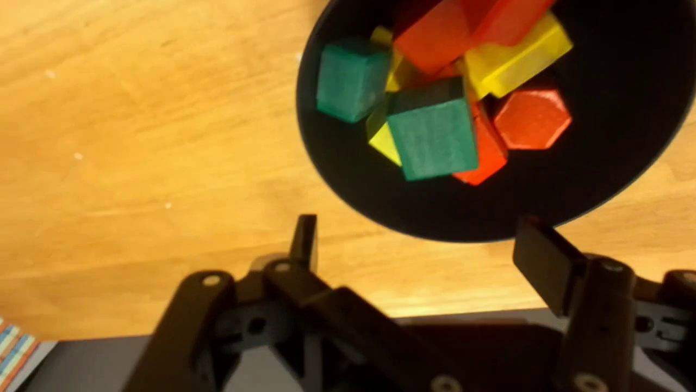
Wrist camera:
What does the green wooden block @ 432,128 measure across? Close to 3.5 centimetres.
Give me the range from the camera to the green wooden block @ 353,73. About 17.4 centimetres.
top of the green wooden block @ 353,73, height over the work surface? It reaches 6.8 centimetres.
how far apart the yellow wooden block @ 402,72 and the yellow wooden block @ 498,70 roughly 4.6 centimetres
